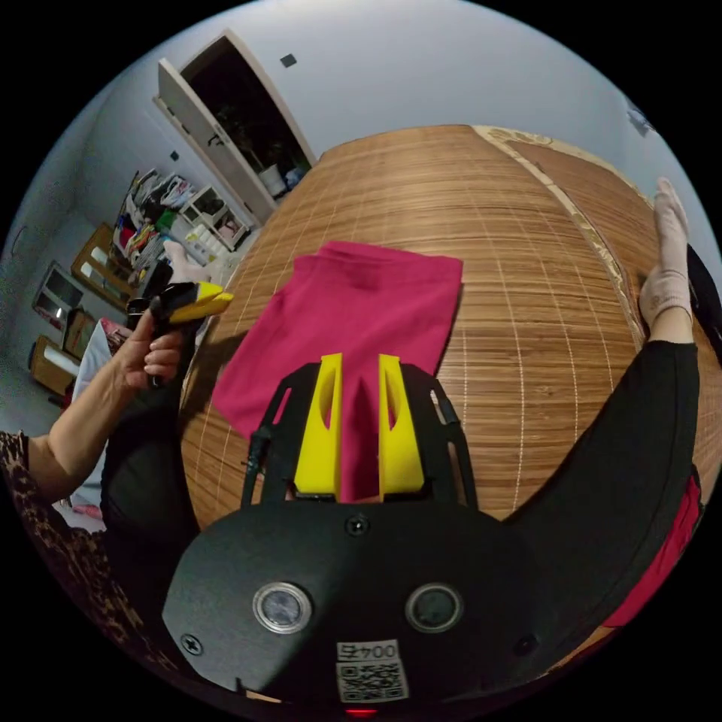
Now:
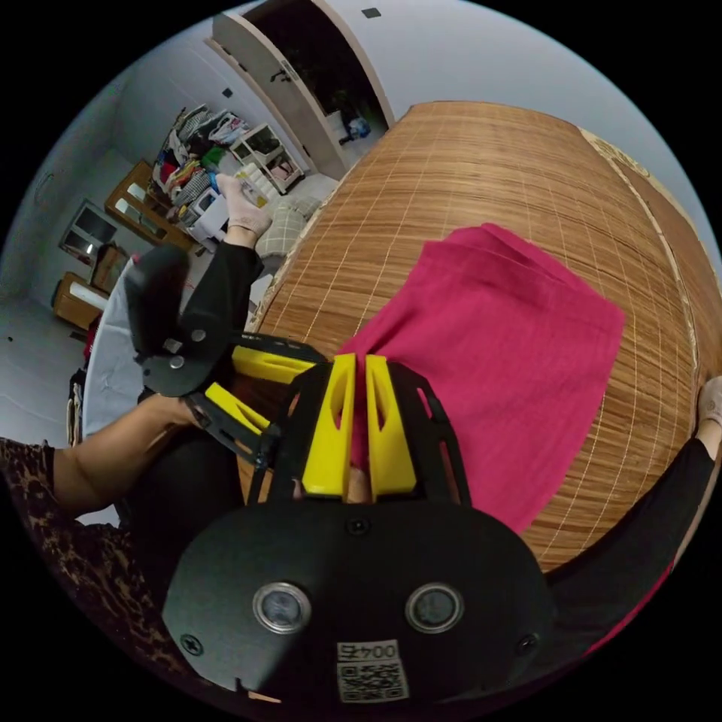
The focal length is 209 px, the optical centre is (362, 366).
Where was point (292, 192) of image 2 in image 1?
[239, 248]
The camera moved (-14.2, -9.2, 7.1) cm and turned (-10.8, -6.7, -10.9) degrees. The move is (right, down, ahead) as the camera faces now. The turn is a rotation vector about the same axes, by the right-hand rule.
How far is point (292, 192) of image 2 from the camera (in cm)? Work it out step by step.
Match in image 1: (239, 248)
Lens distortion: too large to triangulate
Depth ≈ 194.0 cm
